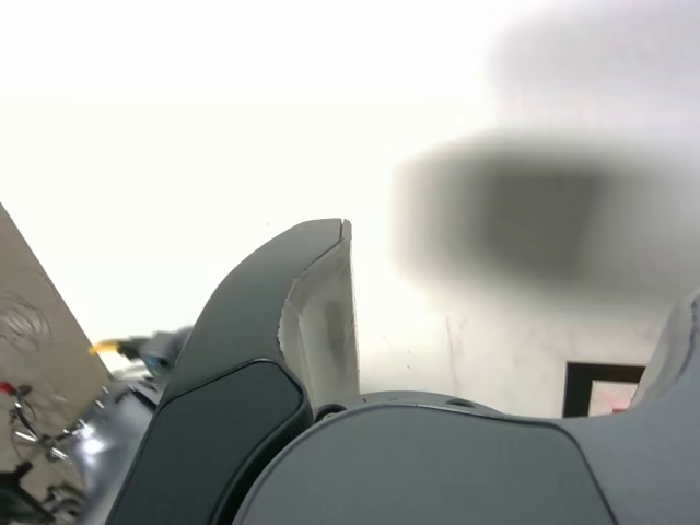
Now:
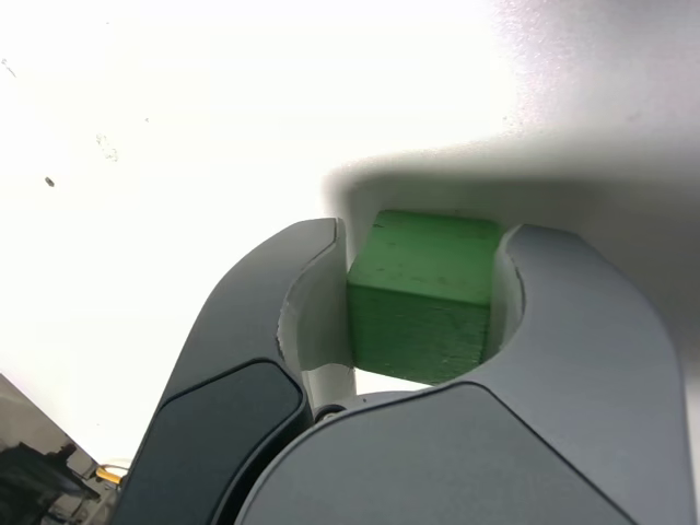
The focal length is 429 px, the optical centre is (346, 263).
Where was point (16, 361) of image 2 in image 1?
[26, 172]
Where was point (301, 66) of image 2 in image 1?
out of view
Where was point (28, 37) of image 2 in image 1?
out of view
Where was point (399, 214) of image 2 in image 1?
out of view
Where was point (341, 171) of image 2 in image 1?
out of view
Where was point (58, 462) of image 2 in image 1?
[10, 481]
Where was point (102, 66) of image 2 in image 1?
out of view
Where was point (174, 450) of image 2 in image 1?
on the gripper
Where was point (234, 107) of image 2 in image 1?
out of view
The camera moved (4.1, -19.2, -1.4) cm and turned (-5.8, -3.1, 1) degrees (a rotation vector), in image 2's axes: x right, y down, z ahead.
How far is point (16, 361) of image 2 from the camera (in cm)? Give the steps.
In image 1: (26, 172)
Lens distortion: small
Corrected for the turn = (26, 172) rotated by (5.8, 3.1, -1) degrees = (51, 135)
Disparity in y = 135 - 361 = -226 px
Pixels from centre = 135 - 263 = -128 px
Depth = (focal length * move down - pixels from centre * move ahead) / disparity = (429 * (-19.2) - (-128) * (-1.4)) / (-226) = (-8236.8 - 179.2) / (-226) = -8416 / (-226) = 37.2 cm
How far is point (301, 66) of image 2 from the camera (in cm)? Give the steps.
In image 1: out of view, so can't triangulate
Depth ~ 12.6 cm
